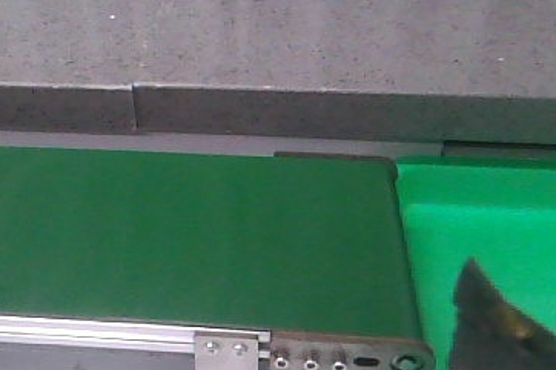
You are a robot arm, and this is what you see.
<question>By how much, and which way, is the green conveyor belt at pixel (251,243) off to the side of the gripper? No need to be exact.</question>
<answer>3 centimetres to the right</answer>
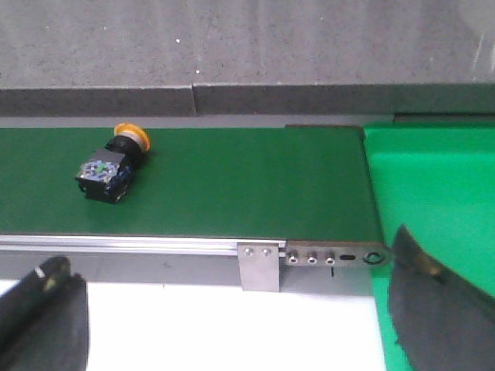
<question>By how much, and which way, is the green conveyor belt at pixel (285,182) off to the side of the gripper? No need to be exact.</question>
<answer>5 centimetres to the right</answer>
